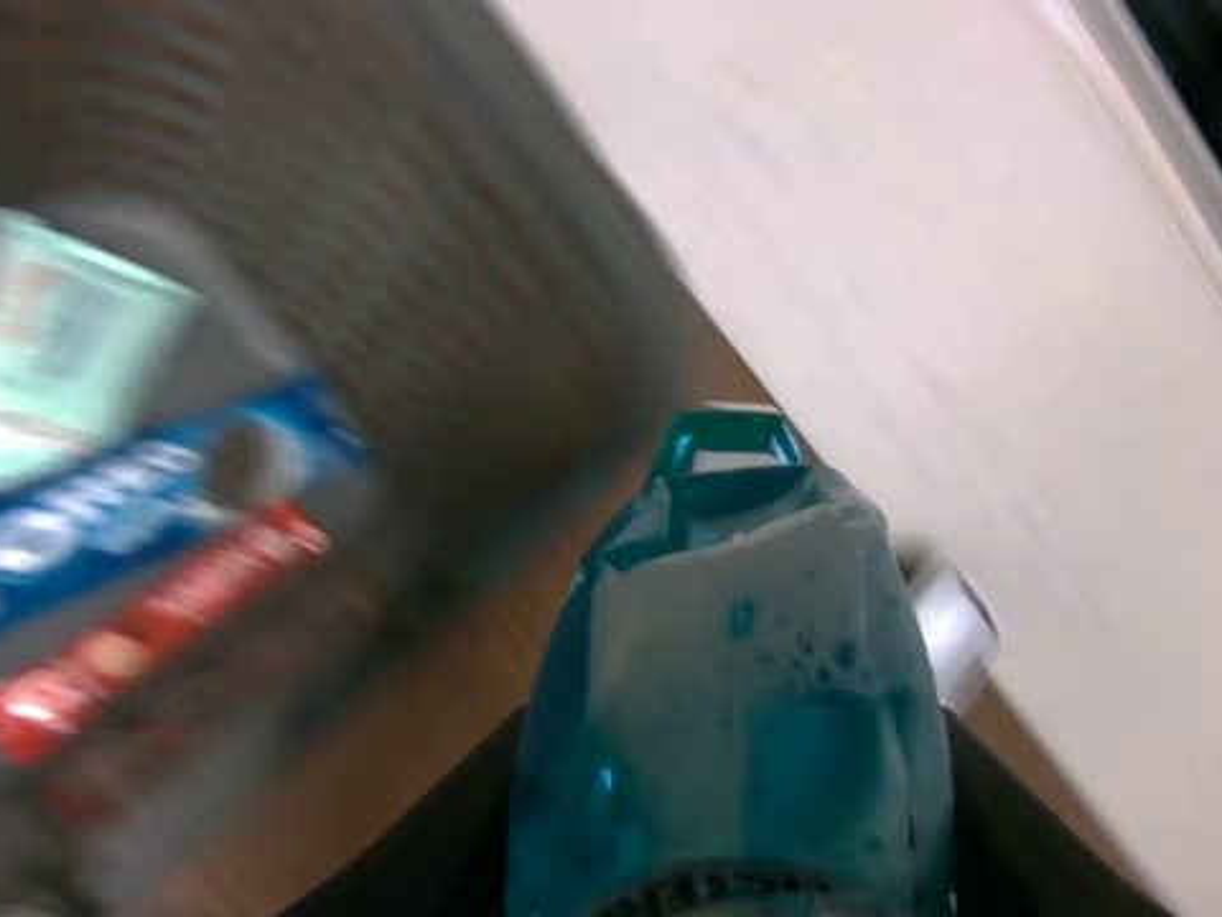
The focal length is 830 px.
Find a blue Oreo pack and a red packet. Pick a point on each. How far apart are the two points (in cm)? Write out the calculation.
Blue Oreo pack: pixel (3, 559), depth ≈ 34.7 cm
Red packet: pixel (47, 701), depth ≈ 35.6 cm
Difference across the image ≈ 6.4 cm
Depth difference = 35.6 - 34.7 = 0.9 cm
Straight-line distance = √(difference across the image² + depth difference²) = √(6.4² + 0.9²) = 6.5 cm
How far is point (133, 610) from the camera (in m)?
0.385
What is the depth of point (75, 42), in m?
0.346
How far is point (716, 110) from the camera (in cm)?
60.8
